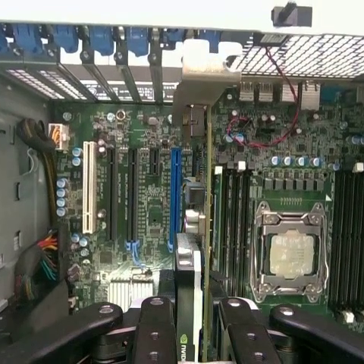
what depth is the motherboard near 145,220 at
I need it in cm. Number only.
29.2
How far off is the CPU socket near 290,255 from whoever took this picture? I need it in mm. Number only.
294
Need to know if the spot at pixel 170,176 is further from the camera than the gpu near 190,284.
yes
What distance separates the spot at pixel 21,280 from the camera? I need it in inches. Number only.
8.7
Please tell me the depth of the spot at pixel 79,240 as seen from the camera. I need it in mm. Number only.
282
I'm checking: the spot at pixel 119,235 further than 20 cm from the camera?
yes
